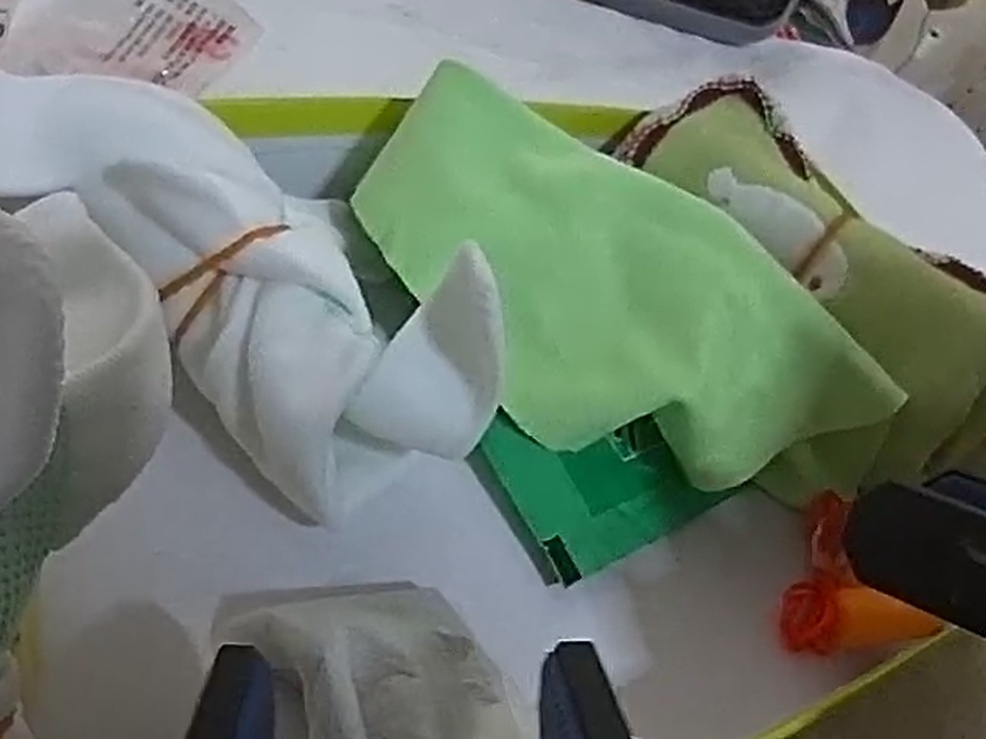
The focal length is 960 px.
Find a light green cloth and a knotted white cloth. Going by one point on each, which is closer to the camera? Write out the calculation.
Light green cloth: pixel (607, 285), depth ≈ 17.9 cm
Knotted white cloth: pixel (248, 285), depth ≈ 15.2 cm
Depths: 15.2 < 17.9
Answer: knotted white cloth
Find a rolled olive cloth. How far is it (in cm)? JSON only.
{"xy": [853, 285], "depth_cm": 20.2}
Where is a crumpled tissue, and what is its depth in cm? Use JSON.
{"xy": [403, 703], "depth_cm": 12.5}
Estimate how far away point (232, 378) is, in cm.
15.1
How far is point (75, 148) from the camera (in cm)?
15.6
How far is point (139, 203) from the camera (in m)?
0.155
